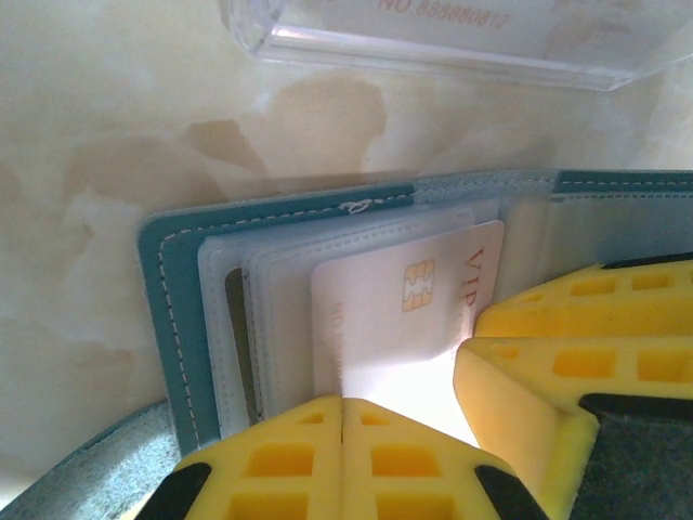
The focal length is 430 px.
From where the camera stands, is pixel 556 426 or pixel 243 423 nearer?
pixel 556 426

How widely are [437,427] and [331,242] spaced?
0.231ft

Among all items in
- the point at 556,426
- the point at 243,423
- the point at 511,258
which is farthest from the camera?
the point at 511,258

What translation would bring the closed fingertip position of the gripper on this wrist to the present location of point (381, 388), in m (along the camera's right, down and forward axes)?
(0.009, -0.005, 0.007)

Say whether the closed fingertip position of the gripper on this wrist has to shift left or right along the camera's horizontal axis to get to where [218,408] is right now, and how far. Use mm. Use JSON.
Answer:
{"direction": "left", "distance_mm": 25}

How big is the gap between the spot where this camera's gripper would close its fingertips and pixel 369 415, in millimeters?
14

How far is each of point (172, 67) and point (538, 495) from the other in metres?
0.10

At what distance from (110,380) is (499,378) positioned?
7.6 centimetres

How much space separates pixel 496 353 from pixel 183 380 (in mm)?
65

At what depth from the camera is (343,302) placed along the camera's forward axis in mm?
87

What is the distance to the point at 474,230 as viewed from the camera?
0.327 feet

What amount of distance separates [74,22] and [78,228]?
3.1 centimetres

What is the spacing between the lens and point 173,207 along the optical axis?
0.08 metres

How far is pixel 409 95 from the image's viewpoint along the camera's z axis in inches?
3.53

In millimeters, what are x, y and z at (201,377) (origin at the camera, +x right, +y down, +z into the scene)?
(-27, 22, 83)

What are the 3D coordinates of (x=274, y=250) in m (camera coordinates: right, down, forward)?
(-0.012, -0.002, 0.076)

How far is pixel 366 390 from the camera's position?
0.324ft

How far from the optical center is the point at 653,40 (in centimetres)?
10.8

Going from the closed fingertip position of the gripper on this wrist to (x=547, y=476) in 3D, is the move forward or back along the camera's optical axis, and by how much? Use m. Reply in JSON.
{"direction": "back", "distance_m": 0.023}

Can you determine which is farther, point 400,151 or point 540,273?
point 540,273

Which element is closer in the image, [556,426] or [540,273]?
[556,426]

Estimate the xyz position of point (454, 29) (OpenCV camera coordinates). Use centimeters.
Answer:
(2.4, -4.9, 8.8)

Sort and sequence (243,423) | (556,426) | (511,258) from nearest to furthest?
(556,426) < (243,423) < (511,258)

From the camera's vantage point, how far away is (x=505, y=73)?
0.323 ft

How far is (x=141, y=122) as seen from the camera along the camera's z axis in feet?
0.23

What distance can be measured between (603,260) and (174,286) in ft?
0.38

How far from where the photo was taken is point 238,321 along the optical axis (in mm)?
80
